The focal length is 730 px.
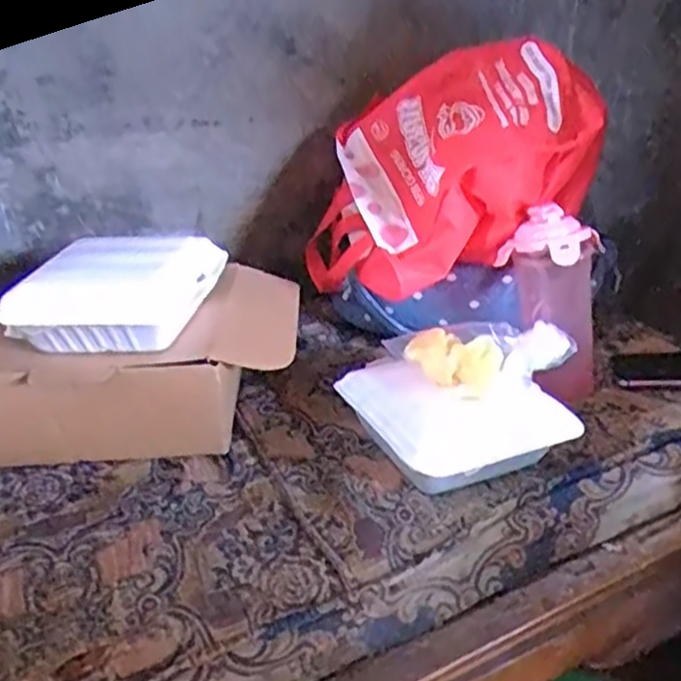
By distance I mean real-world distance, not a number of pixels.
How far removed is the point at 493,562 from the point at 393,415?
0.15 meters

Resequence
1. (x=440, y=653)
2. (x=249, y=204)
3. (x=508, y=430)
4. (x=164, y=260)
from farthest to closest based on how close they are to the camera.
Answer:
(x=249, y=204), (x=164, y=260), (x=508, y=430), (x=440, y=653)

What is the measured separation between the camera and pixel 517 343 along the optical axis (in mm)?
690

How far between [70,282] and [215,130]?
30.3 cm

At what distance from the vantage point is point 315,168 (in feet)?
3.42

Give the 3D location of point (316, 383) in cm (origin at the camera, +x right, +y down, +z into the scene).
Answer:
(-2.6, 4.8, 81.3)

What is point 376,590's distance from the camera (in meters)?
0.57

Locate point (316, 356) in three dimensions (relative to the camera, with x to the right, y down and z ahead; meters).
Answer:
(-0.029, 0.020, 0.896)

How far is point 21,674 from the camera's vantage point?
504mm

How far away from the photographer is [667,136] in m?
1.31

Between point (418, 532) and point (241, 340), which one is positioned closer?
point (418, 532)

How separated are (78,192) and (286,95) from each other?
287mm

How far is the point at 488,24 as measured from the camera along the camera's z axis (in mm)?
1042

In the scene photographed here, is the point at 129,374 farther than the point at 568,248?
No

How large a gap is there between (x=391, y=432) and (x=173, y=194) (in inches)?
18.28

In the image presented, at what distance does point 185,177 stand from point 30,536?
18.87 inches

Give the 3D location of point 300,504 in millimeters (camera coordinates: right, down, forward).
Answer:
(-36, 149, 659)

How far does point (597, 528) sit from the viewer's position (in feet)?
2.16

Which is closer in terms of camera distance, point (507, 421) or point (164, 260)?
point (507, 421)

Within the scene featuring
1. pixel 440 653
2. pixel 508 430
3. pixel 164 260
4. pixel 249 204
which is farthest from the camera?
pixel 249 204

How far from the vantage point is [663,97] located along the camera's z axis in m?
1.26

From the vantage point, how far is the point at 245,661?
0.53 metres

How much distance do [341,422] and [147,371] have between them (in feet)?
0.66
